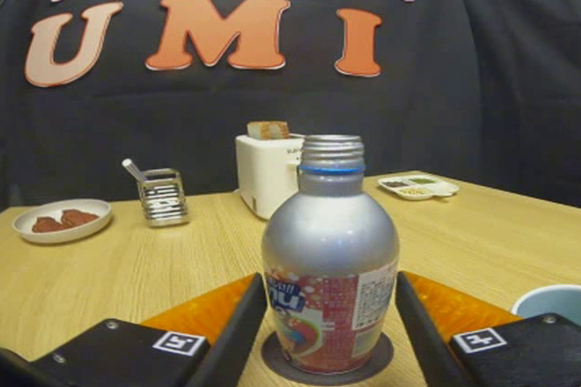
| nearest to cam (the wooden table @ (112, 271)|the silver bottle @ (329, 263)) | silver bottle |
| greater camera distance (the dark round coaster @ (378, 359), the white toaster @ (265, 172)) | white toaster |
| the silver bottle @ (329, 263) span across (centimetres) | 6.0 |
